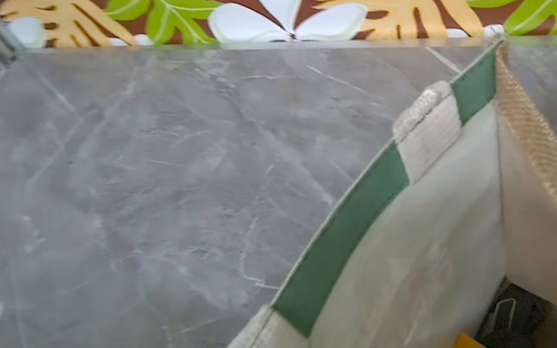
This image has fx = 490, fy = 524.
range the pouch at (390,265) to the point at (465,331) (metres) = 0.130
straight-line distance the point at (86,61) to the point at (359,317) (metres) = 0.643
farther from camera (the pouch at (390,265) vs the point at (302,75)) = point at (302,75)
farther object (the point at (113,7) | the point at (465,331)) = point at (113,7)
